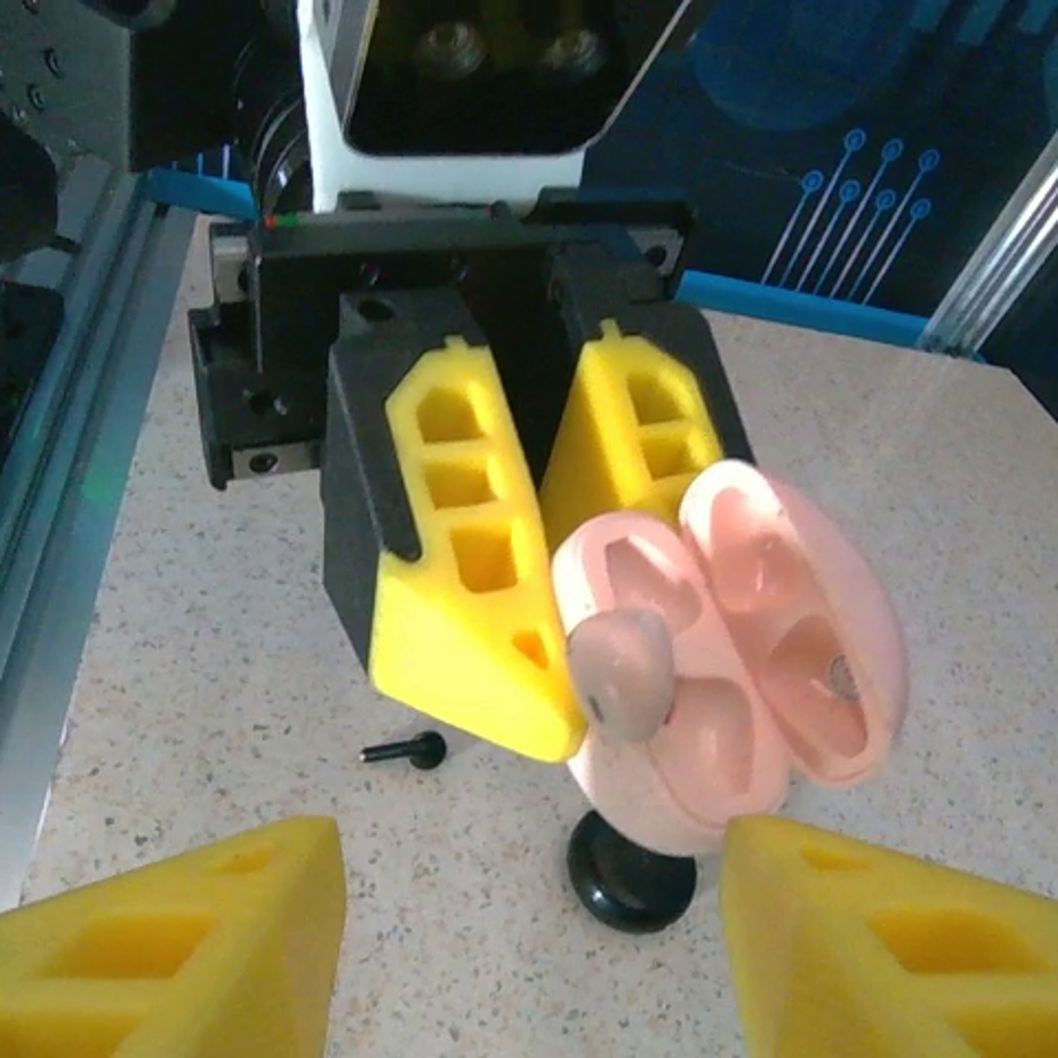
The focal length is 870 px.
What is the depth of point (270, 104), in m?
0.21
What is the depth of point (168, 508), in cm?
39.5
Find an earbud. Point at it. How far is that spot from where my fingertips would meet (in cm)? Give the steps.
Where the fingertips would meet: pixel (531, 858), depth ≈ 9.3 cm
Earbud: pixel (620, 649), depth ≈ 10.3 cm
Ahead = object depth - fingertip depth = 10.3 - 9.3 = 1.0 cm
Right of the fingertips ≈ 1.1 cm
Down from the fingertips ≈ -2.1 cm
Total distance = √(ahead² + right² + down²) = √(1.0² + 1.1² + (-2.1)²) = 2.6 cm
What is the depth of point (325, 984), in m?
0.09
